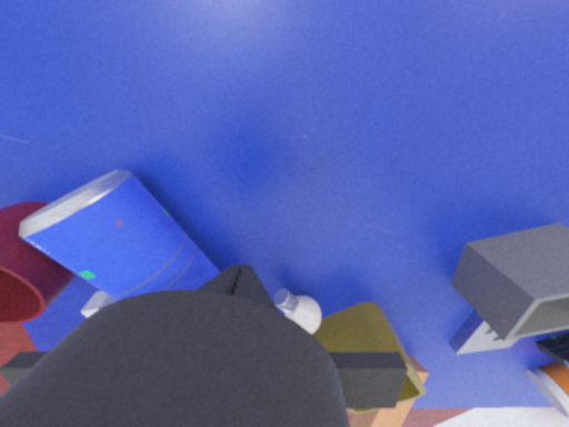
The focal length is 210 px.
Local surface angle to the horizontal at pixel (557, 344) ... 56°
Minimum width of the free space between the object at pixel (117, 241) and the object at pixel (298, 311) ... 2.7 cm
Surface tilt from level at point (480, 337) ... 0°
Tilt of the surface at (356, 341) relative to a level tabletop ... 90°
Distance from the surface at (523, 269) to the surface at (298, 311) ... 18.0 cm
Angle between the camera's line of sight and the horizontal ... 57°
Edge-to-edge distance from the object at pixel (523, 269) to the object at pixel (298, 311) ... 14.5 cm
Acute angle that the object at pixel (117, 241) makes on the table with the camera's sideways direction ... 68°
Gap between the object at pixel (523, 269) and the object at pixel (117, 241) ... 20.8 cm
